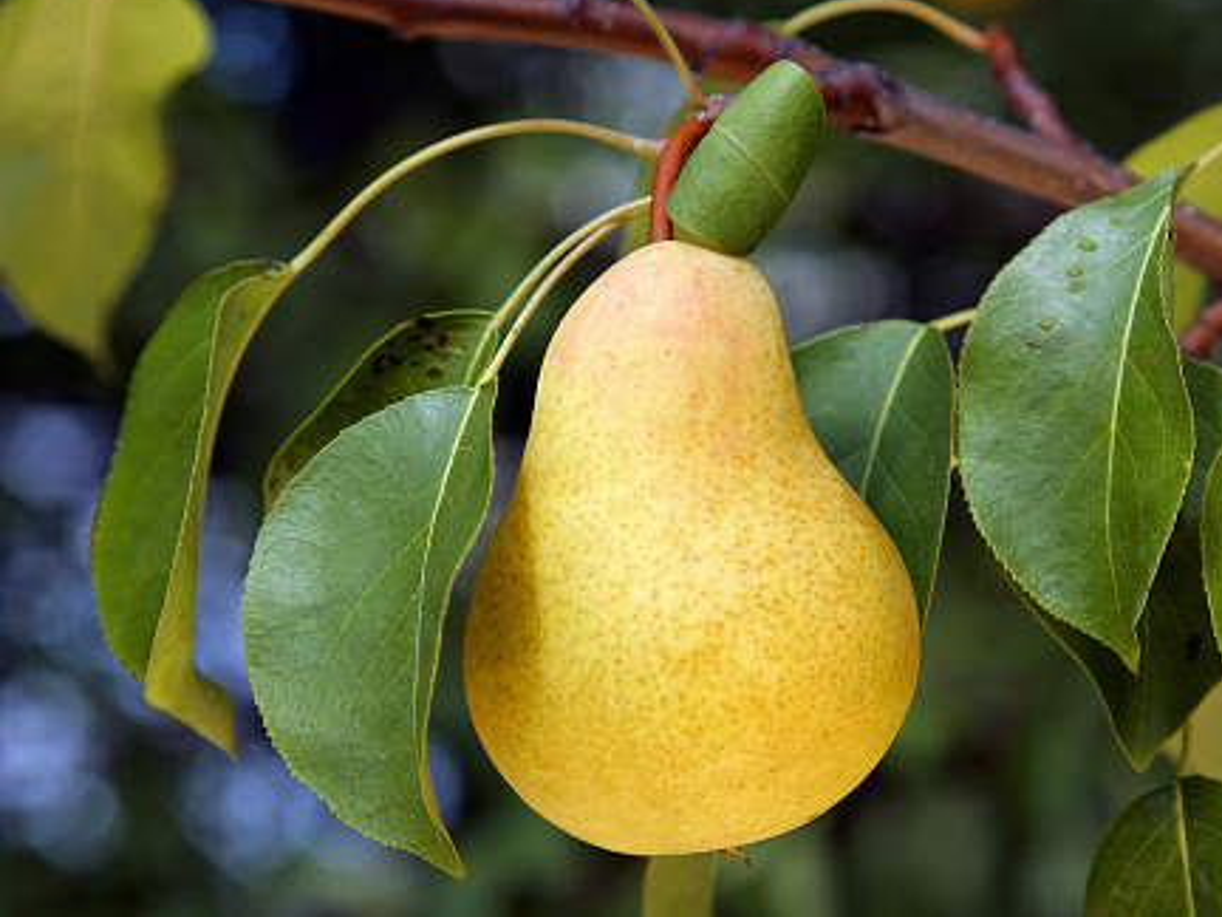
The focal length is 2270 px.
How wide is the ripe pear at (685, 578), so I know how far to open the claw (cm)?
Approximately 6.2 cm

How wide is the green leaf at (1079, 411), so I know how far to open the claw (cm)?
Approximately 3.4 cm

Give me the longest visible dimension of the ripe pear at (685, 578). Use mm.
Approximately 89 mm

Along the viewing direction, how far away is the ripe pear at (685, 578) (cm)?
Approximately 32.6 cm

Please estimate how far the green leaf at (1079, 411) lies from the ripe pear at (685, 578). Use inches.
Approximately 2.6 in

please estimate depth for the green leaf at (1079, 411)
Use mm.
Approximately 346 mm

